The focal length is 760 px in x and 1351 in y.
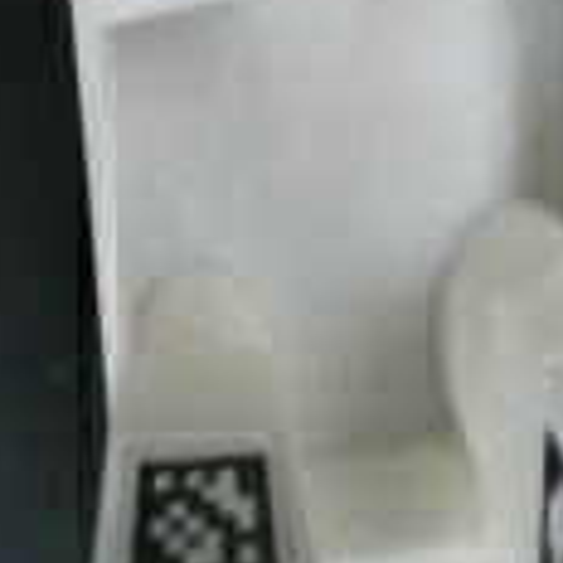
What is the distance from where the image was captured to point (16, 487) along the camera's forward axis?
173 mm

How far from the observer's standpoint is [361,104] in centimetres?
16.5

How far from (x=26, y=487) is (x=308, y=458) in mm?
65

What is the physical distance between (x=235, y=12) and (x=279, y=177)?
2.2 cm

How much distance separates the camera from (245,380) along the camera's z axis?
133 mm

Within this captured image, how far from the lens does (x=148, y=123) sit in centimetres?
15.9

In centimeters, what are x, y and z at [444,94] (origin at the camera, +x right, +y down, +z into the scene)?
(3.4, -2.2, 16.7)

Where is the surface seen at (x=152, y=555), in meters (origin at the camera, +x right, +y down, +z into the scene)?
(-0.018, 0.021, 0.104)

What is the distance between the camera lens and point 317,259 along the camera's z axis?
0.17 meters

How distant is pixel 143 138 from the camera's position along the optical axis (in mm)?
159

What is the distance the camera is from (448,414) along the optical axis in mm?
180

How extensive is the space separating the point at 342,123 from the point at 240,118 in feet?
0.07

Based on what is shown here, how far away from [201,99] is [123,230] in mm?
23

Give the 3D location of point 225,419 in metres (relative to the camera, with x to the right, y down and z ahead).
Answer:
(-0.009, 0.013, 0.125)

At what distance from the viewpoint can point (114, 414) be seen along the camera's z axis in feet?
0.42

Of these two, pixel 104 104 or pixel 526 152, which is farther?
pixel 526 152

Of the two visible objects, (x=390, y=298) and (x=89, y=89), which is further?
(x=390, y=298)

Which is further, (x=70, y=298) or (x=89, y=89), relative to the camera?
(x=70, y=298)

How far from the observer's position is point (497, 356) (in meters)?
0.14

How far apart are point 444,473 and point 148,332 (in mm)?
66
